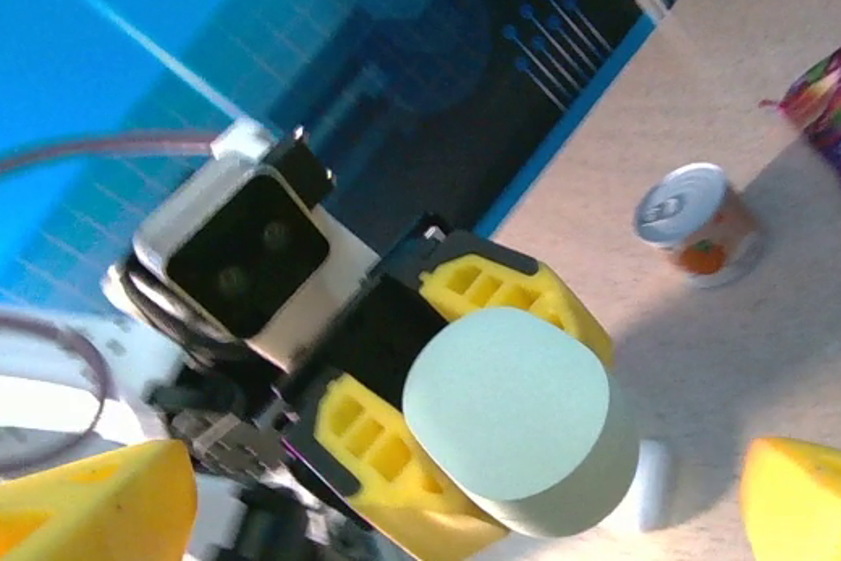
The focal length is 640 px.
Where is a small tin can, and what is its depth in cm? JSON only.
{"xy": [693, 215], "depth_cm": 44.8}
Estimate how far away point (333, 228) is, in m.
0.221
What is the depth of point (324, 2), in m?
0.744
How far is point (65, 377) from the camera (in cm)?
33.7
